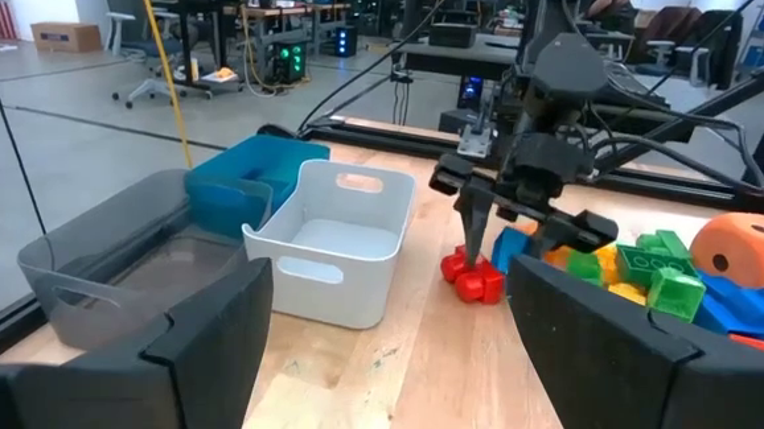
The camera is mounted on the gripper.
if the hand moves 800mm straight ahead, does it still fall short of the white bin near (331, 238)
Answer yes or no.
No
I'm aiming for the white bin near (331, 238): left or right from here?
Left
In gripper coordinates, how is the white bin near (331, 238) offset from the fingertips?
Left: 31mm, down: 169mm, forward: 372mm
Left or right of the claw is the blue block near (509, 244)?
Right
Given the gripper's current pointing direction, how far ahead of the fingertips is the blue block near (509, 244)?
308mm
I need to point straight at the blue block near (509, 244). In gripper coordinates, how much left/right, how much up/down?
Right: 159mm, down: 146mm
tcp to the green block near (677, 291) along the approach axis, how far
225mm
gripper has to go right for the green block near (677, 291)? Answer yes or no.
Yes
